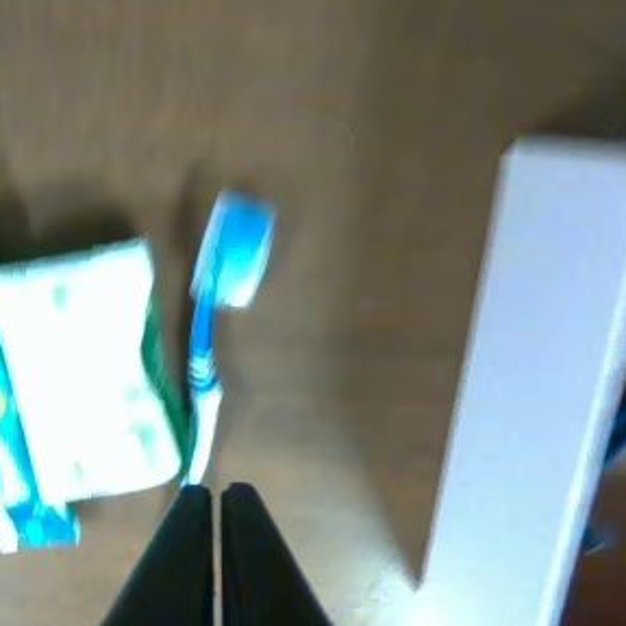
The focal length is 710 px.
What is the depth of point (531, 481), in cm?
21.2
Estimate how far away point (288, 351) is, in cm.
27.5
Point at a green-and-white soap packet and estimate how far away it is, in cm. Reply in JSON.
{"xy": [98, 398], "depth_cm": 24.7}
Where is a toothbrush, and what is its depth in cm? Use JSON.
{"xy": [233, 257], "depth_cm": 25.3}
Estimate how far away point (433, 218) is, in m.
0.265
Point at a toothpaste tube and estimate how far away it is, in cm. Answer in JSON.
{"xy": [35, 522], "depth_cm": 27.2}
